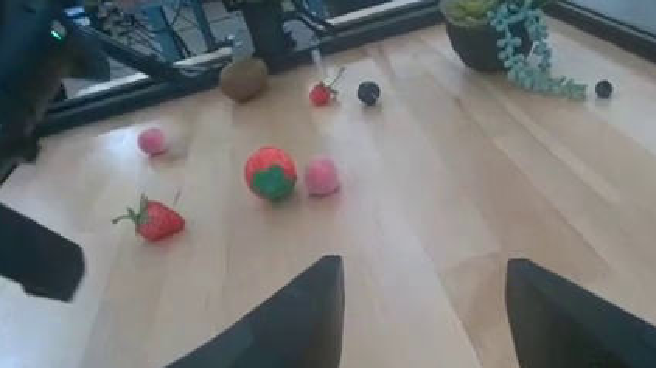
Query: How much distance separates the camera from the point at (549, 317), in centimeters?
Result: 8.1
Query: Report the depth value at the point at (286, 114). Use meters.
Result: 0.572
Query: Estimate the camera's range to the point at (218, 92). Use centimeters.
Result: 68.7
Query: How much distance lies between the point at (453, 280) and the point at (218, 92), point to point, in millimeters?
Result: 482
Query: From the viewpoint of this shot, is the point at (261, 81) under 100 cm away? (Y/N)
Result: Y
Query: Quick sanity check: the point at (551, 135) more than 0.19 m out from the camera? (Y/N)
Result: Y
